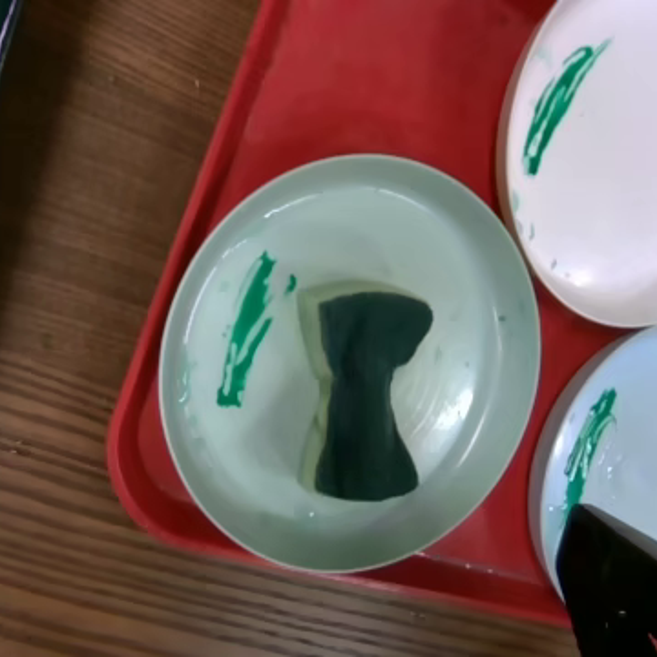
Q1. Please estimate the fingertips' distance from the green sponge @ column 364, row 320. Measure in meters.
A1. 0.159 m

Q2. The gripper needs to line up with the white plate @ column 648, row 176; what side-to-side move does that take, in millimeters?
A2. 207 mm to the right

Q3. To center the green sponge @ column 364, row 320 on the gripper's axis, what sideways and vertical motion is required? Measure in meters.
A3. 0.041 m to the right / 0.031 m down

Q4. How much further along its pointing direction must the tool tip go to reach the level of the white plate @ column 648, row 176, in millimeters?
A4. 251 mm

